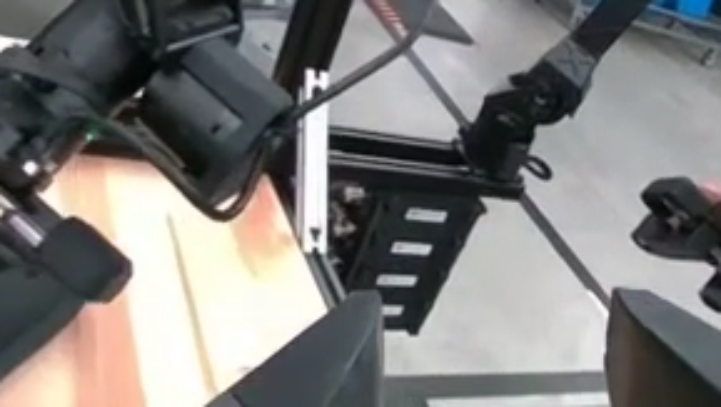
I need the actual distance from the point at (417, 163) to the point at (669, 68), not the on-screen one. [m]
4.99 meters
does the camera sit more than 4 meters from the point at (520, 280)
(yes/no)
no
The point at (577, 193) is how far from the camera, in m?
3.29 meters
From where this photo was taken, how far away is the point at (417, 163), in m?
0.84 meters
depth from camera for the point at (669, 68)
[m]
5.31 meters
Please tell me the depth of the point at (627, 131) as seen from the camera. [m]
4.18 meters
